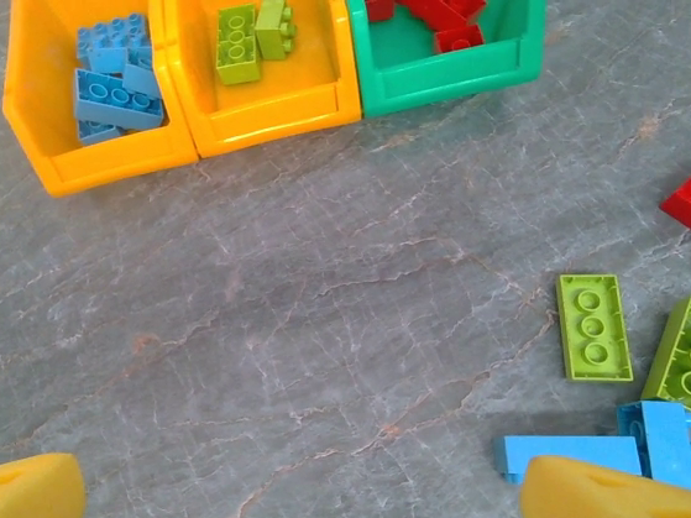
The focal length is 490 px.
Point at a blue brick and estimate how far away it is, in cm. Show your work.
Position in the image: (104, 101)
Edge pixels: (113, 125), (122, 81)
Size in the image = √((122 - 113)² + (125 - 81)²) = 45 px
Real size ≈ 3.6 cm
Distance = focal length × real size / size in the image = 490 × 3.6 / 45 = 39.2 cm
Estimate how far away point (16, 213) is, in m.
0.404
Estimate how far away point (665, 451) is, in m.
0.241
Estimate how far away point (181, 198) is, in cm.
37.9
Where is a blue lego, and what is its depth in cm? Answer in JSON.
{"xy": [516, 450], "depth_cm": 25.4}
